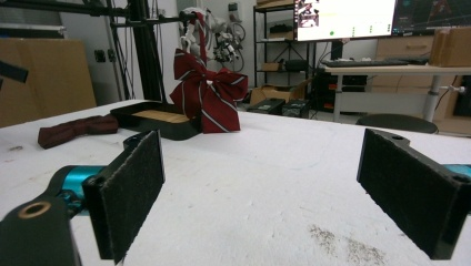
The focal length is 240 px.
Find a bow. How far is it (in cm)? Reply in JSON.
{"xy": [204, 95], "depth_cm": 40.1}
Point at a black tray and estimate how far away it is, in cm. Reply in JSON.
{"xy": [176, 131], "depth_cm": 37.7}
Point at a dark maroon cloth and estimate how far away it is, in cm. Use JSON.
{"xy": [97, 124], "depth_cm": 42.4}
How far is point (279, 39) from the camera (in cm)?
289.9
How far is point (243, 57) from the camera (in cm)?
342.6
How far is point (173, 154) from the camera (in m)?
0.332
